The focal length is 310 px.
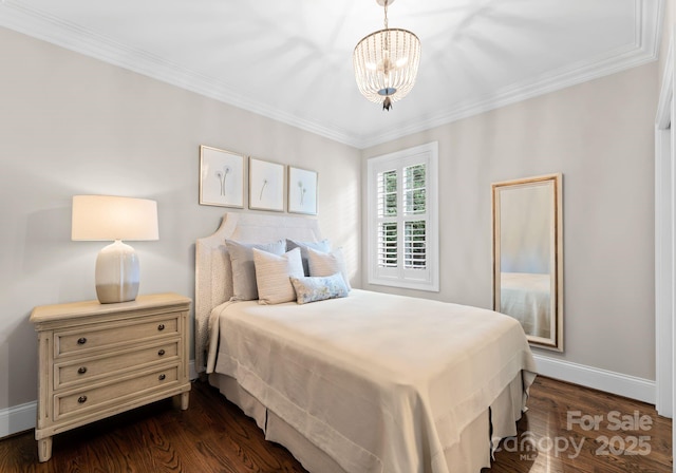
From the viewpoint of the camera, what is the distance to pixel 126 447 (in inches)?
70.6

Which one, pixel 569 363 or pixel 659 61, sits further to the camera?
pixel 569 363

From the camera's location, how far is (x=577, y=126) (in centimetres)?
261

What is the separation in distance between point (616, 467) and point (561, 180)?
79.5 inches

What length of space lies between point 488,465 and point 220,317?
75.6 inches

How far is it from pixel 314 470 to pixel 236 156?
2.56 m

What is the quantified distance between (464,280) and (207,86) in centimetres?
312

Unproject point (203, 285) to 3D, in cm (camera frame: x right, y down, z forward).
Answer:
(-114, 42, 265)

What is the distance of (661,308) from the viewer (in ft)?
7.01

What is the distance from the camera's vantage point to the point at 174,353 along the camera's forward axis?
214 cm

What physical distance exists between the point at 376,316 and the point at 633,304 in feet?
6.51

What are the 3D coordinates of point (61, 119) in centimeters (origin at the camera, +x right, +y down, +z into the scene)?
(-187, -79, 211)

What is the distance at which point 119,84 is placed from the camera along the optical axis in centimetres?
236

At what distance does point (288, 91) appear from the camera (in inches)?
118

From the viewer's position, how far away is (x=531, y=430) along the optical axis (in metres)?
1.95

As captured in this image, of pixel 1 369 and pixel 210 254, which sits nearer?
pixel 1 369

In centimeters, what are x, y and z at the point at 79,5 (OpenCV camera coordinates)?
(-160, -143, 193)

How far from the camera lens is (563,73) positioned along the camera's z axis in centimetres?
263

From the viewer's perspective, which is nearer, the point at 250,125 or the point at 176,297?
the point at 176,297

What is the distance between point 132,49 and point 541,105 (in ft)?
11.2

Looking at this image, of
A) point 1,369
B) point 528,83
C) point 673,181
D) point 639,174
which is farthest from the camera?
point 528,83

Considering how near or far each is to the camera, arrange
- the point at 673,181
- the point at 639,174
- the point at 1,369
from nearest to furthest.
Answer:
the point at 673,181, the point at 1,369, the point at 639,174

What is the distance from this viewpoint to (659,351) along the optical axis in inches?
84.4
